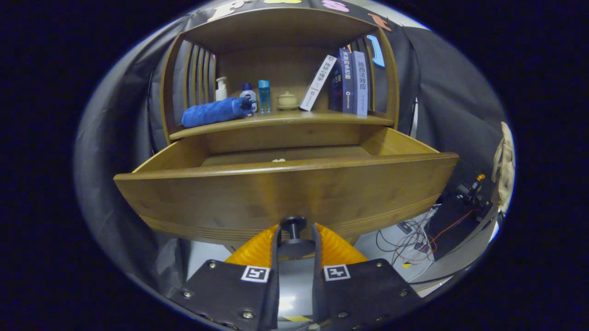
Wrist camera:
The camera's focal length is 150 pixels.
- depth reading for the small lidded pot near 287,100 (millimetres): 459
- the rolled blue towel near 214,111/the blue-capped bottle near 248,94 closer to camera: rolled blue towel
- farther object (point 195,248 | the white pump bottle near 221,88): point 195,248
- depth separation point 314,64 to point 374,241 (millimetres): 289
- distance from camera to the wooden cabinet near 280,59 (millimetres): 448
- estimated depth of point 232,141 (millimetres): 408
